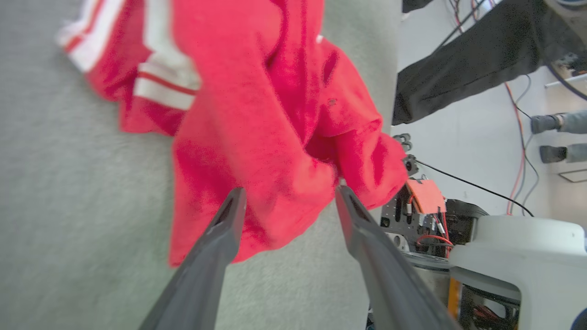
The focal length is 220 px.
distance from camera to the point at (438, 73), in cm?
52.5 cm
does the camera sit more than 4.2 cm from the point at (57, 287)
Reply YES or NO.
YES
Would the point at (510, 276) be more than 40 cm from the camera in this shot? Reply YES or NO.
NO
Find the depth of the point at (56, 78). Use cm.
11.1 cm
